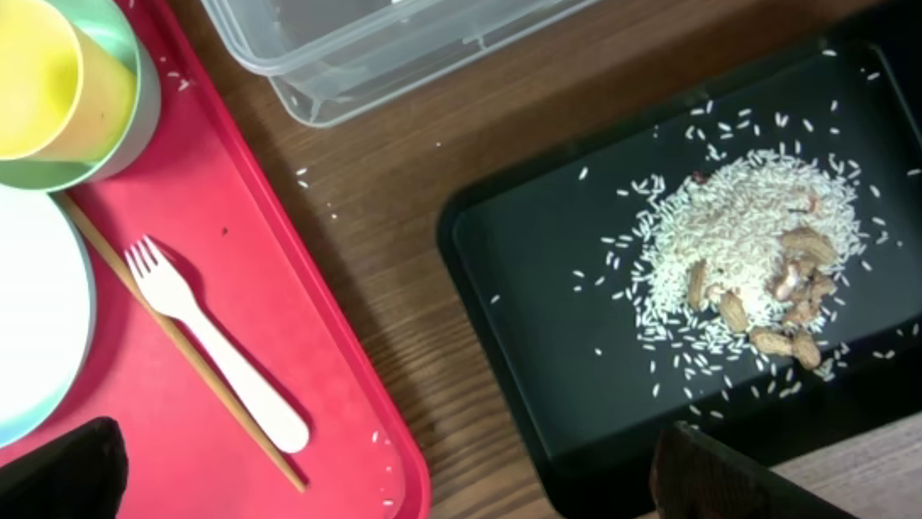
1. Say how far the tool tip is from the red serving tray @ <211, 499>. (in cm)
About 28.4 centimetres straight-line.
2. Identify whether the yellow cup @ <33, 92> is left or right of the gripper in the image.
Left!
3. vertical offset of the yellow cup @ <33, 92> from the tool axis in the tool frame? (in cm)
You'd move 2.7 centimetres up.
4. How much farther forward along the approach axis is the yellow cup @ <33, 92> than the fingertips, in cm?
20.9 centimetres along the approach axis.
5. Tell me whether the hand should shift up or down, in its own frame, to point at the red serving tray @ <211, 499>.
Move down.
